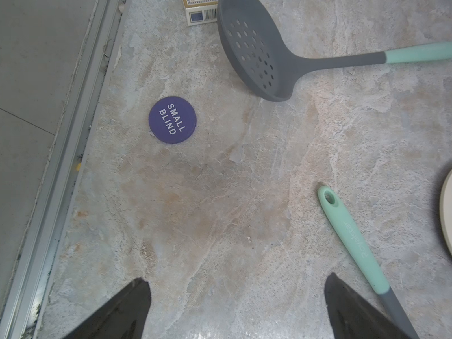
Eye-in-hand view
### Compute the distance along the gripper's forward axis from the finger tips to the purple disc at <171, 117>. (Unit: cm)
13.5 cm

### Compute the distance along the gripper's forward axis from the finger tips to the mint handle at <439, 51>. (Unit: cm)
20.5 cm

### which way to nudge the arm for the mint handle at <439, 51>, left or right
right

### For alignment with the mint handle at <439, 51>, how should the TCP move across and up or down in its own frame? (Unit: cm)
24.1 cm to the right / 11.2 cm up

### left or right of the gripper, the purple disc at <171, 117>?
left

